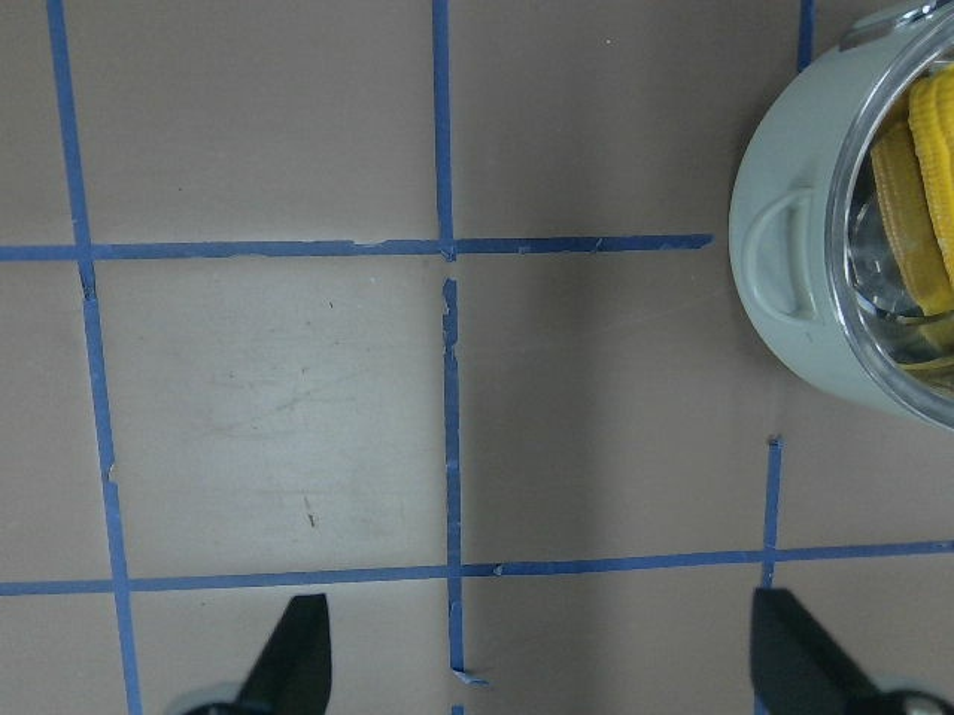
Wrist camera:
Q: Tell me the horizontal and vertical moves to align the end effector with the corn at pixel <902, 204>. Answer in cm.
A: right 26.1 centimeters, then up 12.7 centimeters
Q: How deep is the corn at pixel <902, 204> relative to the fingertips, in the gripper's pointing direction, in cm?
A: 29.9 centimeters
